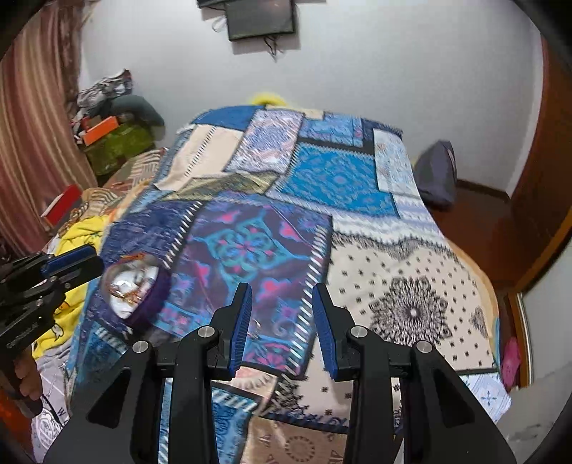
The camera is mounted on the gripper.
The round purple jewelry box at (137,291) is how far from the patchwork bedspread at (393,271) in centimeters?
Approximately 31.6 cm
camera to point (292,376) distance pls
I need it in centimeters.
Approximately 18.9 cm
Is it the case that the patchwork bedspread at (393,271) lies farther from the camera than the dark cushion at (435,171)? Yes or no?
No
What's the depth to the round purple jewelry box at (137,291) in centimeters?
Approximately 23.1 cm
How far from the camera would you say point (350,290) is in centimeters?
Approximately 23.7 cm
